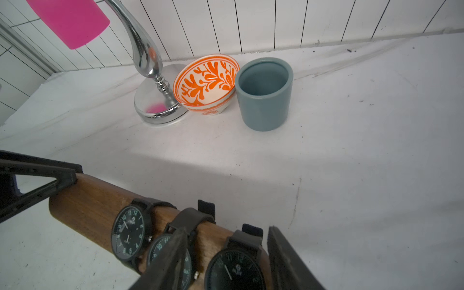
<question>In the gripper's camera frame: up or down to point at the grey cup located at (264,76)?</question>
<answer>Up</answer>
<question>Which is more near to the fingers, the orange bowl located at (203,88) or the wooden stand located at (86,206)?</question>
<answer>The wooden stand</answer>
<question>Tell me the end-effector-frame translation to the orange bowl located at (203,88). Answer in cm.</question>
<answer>Left: 4.4 cm, up: 3.9 cm, forward: 26.4 cm</answer>
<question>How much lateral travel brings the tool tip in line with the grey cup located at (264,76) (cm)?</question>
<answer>Right: 5.7 cm</answer>
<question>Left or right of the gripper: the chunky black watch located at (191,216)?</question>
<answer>Left</answer>
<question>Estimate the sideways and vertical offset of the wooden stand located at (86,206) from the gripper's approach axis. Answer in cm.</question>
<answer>Left: 14.6 cm, down: 4.1 cm</answer>
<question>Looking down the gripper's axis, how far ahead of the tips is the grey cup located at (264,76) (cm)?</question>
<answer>Approximately 19.6 cm</answer>
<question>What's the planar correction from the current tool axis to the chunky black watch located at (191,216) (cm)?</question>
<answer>Left: 3.0 cm, down: 2.5 cm</answer>
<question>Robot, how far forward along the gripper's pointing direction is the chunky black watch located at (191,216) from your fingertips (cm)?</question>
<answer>Approximately 3.5 cm</answer>
